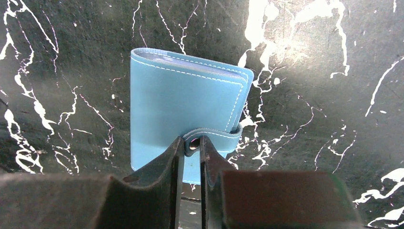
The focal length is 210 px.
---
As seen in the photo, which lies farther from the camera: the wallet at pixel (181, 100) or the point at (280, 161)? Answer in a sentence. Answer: Of the wallet at pixel (181, 100) and the point at (280, 161), the more distant from the viewpoint is the point at (280, 161).
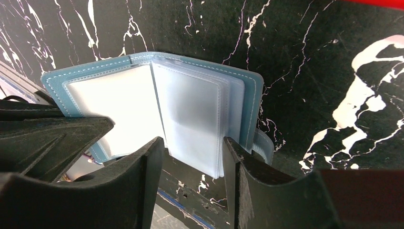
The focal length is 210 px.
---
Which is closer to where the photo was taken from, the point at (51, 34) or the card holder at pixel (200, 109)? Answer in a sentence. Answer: Between the point at (51, 34) and the card holder at pixel (200, 109), the one closer to the camera is the card holder at pixel (200, 109).
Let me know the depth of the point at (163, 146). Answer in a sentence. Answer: Looking through the camera, the point at (163, 146) is about 6 inches away.
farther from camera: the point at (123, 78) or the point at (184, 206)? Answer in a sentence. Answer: Comparing the point at (184, 206) and the point at (123, 78), the more distant object is the point at (184, 206).
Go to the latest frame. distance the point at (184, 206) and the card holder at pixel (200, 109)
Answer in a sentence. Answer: The card holder at pixel (200, 109) lies at a distance from the point at (184, 206) of about 8 inches.
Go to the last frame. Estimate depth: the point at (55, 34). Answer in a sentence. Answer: The estimated depth of the point at (55, 34) from the camera is 9 inches.
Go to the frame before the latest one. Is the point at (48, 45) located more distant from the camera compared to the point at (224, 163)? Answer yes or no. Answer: Yes
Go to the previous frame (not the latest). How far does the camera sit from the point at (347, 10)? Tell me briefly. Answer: The scene depth at the point at (347, 10) is 4 inches.
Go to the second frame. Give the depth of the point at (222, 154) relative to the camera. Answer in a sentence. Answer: The camera sees the point at (222, 154) at a depth of 6 inches.
